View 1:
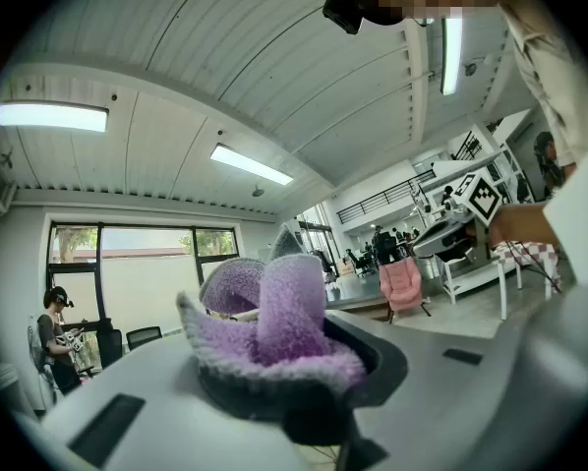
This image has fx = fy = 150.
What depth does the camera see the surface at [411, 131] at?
1.96 m from the camera.

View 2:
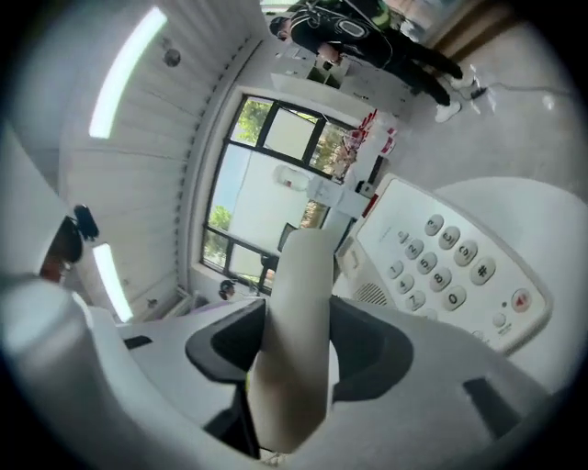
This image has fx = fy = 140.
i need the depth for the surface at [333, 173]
It's 2.03 m away.

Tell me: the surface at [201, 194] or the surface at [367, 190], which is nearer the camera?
The surface at [367, 190] is the nearer one.

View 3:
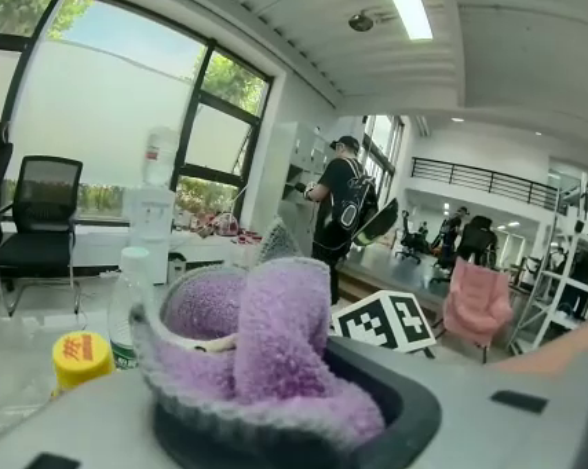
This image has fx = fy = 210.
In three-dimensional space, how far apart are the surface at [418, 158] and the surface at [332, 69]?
My estimate is 6.19 m.

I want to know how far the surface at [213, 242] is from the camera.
Looks like 2.26 m.

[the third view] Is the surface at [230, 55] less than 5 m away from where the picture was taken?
yes

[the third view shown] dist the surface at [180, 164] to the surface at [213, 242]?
I get 0.96 m.

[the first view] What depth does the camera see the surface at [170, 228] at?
The camera is 2.39 m from the surface at [170, 228].

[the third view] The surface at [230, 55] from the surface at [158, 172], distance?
Somewhere around 1.79 m.

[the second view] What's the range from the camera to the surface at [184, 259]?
It's about 2.50 m away.

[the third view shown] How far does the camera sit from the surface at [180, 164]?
Close to 2.03 m.

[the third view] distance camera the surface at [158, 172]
The depth is 1.47 m.

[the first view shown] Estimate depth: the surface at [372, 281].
Close to 3.95 m.

